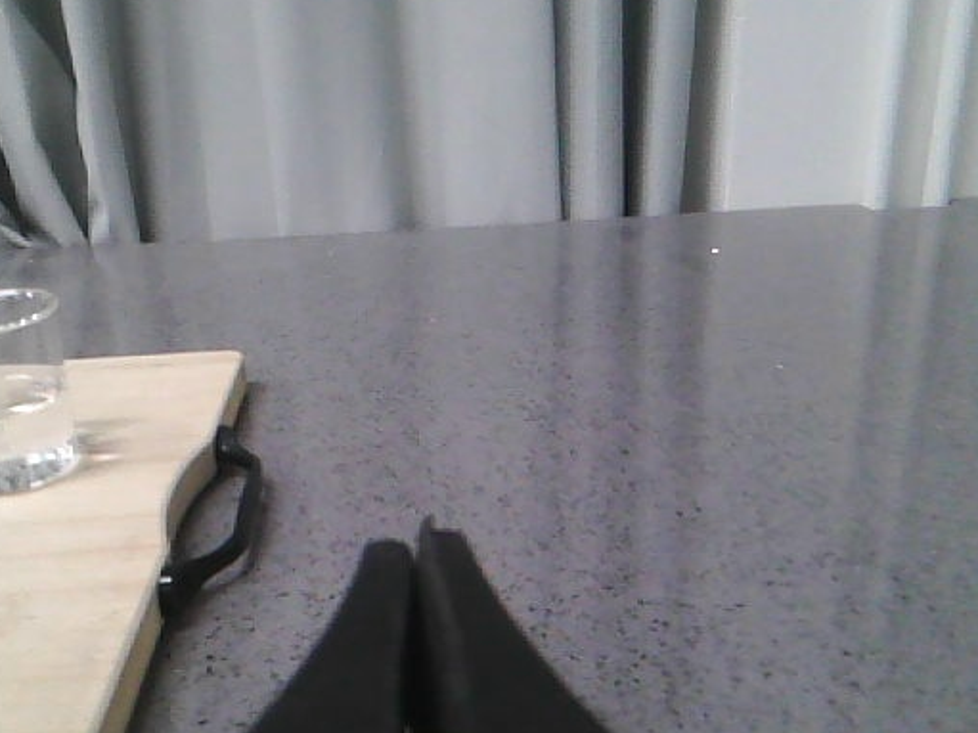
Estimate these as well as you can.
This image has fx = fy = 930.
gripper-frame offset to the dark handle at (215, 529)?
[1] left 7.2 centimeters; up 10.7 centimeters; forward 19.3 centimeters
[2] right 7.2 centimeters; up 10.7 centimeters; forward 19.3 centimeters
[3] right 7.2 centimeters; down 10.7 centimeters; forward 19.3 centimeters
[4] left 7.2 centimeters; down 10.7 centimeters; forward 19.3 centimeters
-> [4] left 7.2 centimeters; down 10.7 centimeters; forward 19.3 centimeters
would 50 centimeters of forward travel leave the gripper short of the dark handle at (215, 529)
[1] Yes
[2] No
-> [2] No
